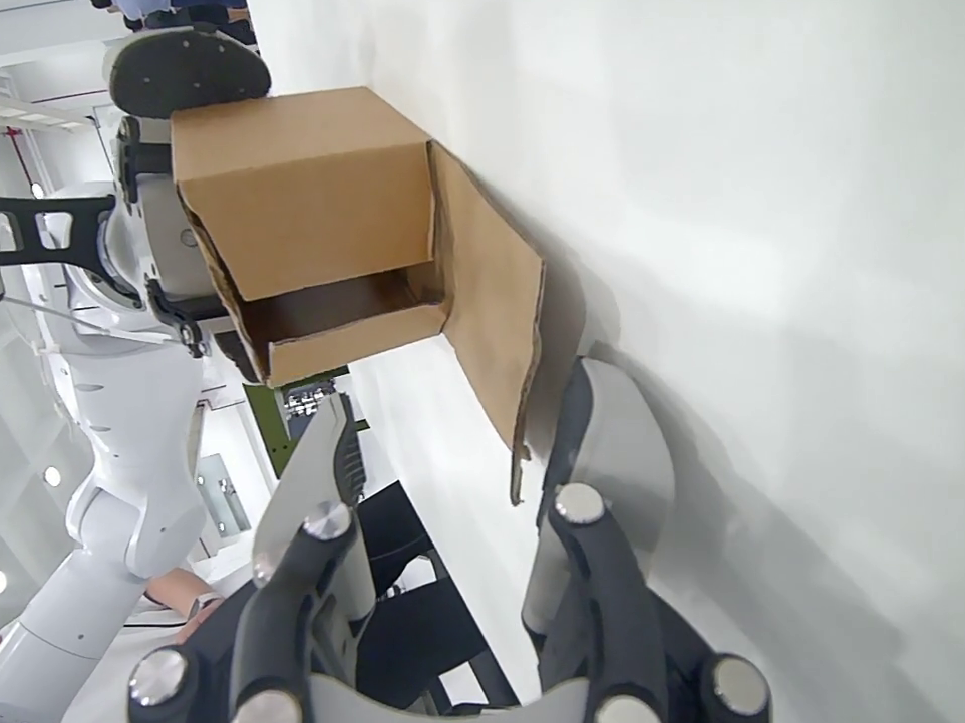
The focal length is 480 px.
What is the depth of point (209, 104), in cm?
17.4
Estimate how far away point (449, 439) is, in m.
0.26
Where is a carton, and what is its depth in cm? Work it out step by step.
Location: (346, 237)
Edge pixels: (314, 374), (428, 136)
Size in pixels = sqrt((428 - 314)**2 + (374 - 136)**2) = 264 px
Physical size ~ 9.1 cm
Depth = focal length * physical size / size in pixels = 480 * 9.1 / 264 = 16.5 cm
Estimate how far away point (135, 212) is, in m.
0.20
